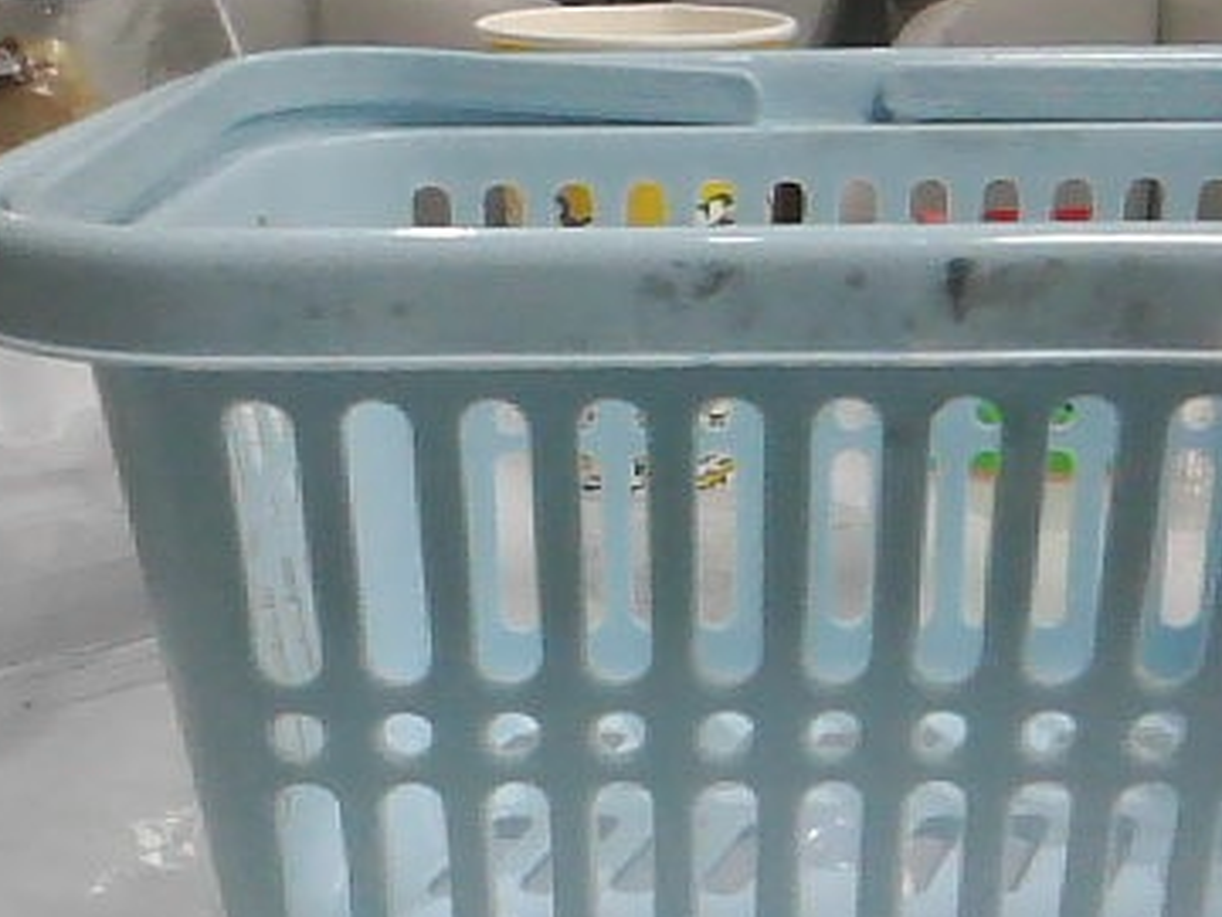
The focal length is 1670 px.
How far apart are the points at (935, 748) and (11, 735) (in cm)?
30.8
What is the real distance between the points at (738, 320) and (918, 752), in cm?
9.3
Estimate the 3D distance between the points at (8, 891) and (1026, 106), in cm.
32.8
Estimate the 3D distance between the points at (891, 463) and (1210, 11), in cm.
100.0
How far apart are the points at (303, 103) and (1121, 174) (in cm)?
21.5
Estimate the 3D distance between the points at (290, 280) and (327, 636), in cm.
7.0
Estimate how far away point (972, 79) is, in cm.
44.0
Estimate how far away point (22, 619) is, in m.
0.553
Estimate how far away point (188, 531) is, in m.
0.281
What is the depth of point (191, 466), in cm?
27.5
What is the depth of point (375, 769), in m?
0.299
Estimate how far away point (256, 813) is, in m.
0.307
